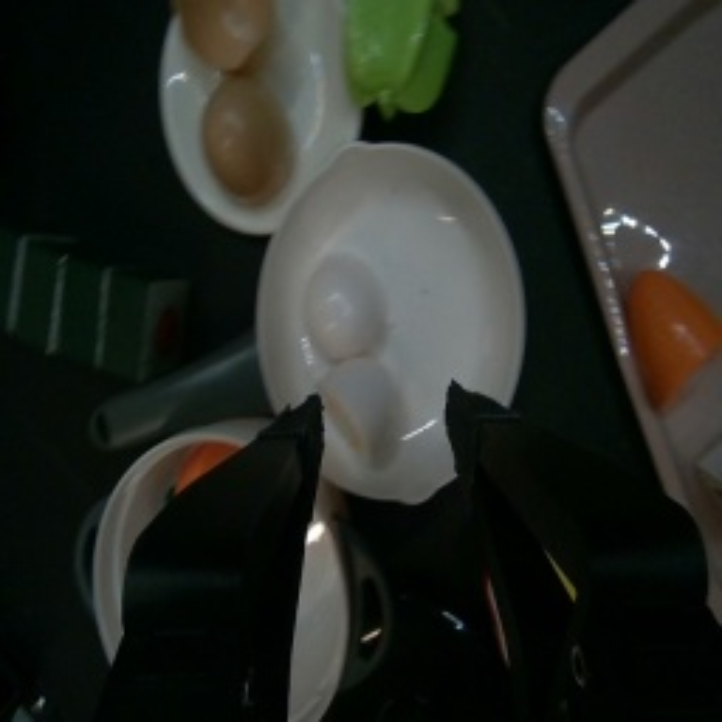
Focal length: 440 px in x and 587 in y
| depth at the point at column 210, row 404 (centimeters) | 23 |
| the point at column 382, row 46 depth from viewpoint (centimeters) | 21 |
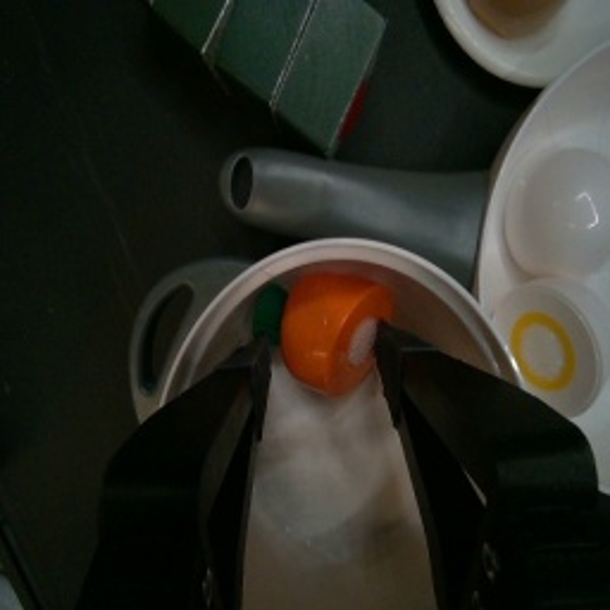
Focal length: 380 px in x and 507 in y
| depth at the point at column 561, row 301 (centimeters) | 15 |
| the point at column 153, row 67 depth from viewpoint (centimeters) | 18 |
